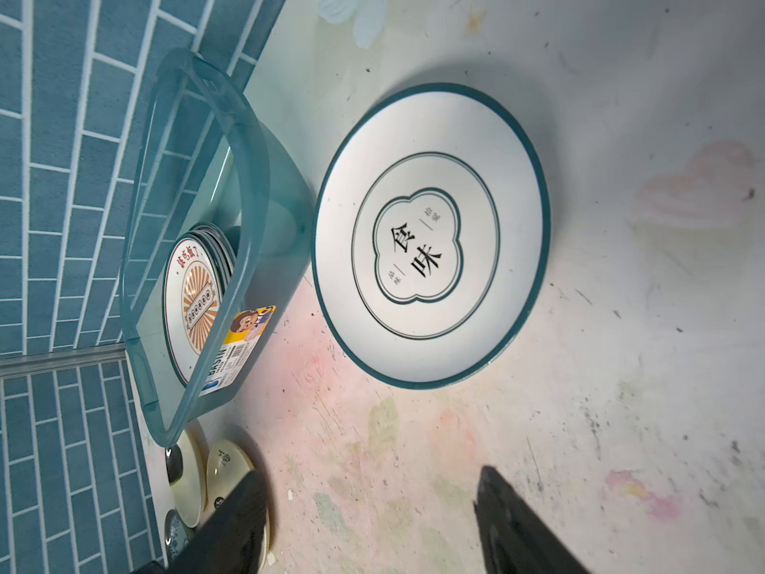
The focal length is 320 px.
Say someone nudges the translucent teal plastic bin located at [228, 192] straight away from the middle of the picture. Would it slide right or left?
left
Sharing only one half of the picture, left or right, which half would mostly leave out the translucent teal plastic bin located at [228, 192]?
right
